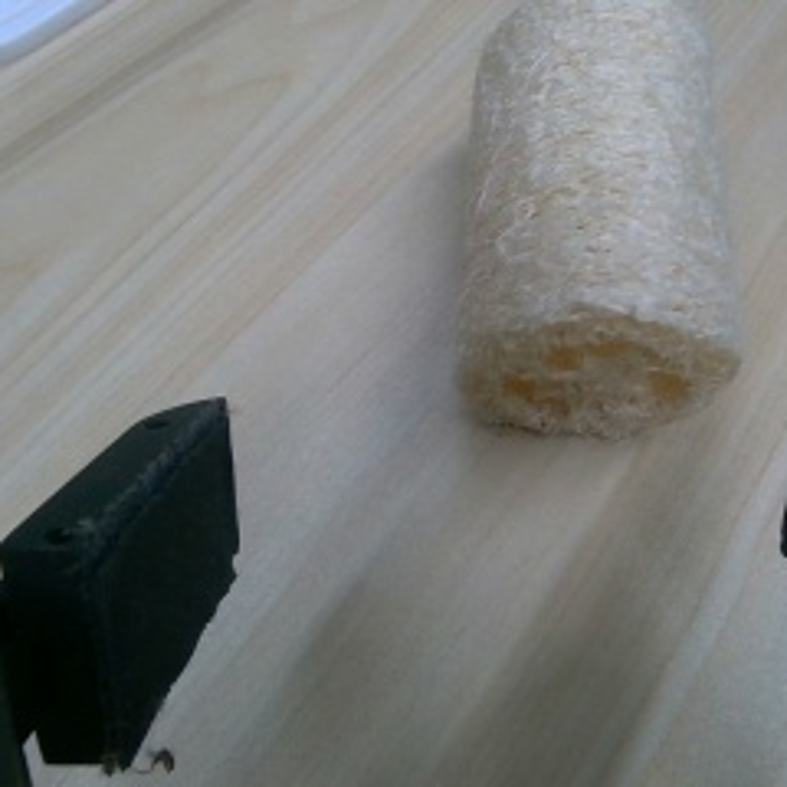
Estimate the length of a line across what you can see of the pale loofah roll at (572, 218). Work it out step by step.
Real size ≈ 4.2 cm
Endpoints: (470, 218), (723, 218)
Size in pixels = 723 - 470 = 253 px
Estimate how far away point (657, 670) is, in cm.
12.1
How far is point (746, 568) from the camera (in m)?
0.130
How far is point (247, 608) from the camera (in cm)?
12.6
